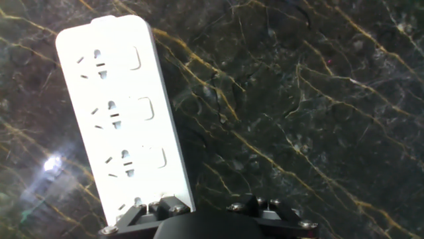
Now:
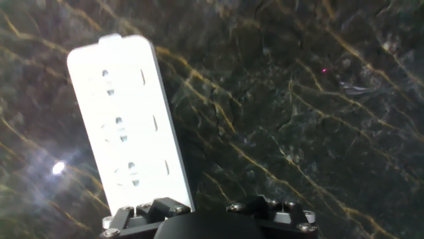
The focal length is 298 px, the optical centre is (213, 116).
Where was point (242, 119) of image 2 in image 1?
[246, 106]
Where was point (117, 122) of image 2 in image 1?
[110, 106]
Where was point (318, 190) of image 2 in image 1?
[328, 182]
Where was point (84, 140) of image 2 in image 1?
[75, 129]
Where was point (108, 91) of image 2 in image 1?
[101, 73]
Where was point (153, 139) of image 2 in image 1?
[149, 125]
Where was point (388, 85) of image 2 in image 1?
[403, 69]
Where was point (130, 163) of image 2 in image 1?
[123, 151]
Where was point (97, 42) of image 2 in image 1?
[89, 23]
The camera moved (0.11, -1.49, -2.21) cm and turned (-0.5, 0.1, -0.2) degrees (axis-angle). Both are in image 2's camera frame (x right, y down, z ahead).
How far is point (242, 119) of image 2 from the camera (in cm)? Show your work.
Match in image 1: (246, 106)
Lens distortion: small
Without the rotation = (246, 106) rotated by (0.5, -0.1, 0.2) degrees = (246, 104)
Shift in y = 104 - 119 = -15 px
Pixels from centre = 104 - 116 = -12 px
Depth = (focal length · move down - pixels from centre · move ahead) / shift = (298 · (-1.49) - (-12) · (-2.21)) / (-15) = (-444.02 - 26.52) / (-15) = -470.54 / (-15) = 31.4 cm
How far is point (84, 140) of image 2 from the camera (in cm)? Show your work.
Match in image 1: (75, 129)
Lens distortion: small
Without the rotation = (75, 129) rotated by (0.5, -0.1, 0.2) degrees = (74, 126)
Shift in y = 126 - 140 = -14 px
Pixels from centre = 126 - 116 = 10 px
Depth = (focal length · move down - pixels from centre · move ahead) / shift = (298 · (-1.49) - 10 · (-2.21)) / (-14) = (-444.02 - (-22.1)) / (-14) = -421.92 / (-14) = 30.1 cm
